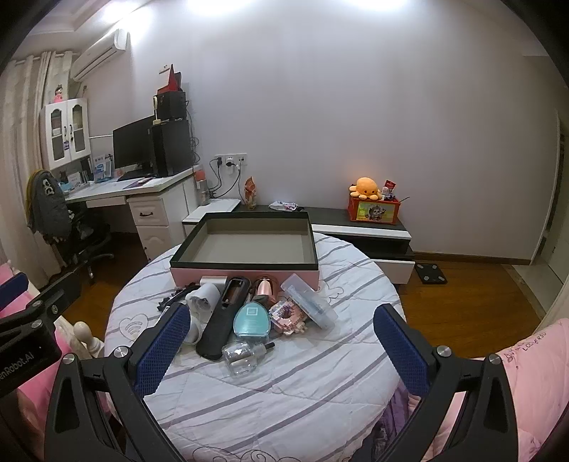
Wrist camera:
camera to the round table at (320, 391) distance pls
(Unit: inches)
9 in
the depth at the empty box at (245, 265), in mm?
375 mm
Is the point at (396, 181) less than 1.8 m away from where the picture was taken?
yes
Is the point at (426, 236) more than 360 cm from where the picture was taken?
no
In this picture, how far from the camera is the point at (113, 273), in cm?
151 cm
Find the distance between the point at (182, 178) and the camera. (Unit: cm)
133 cm
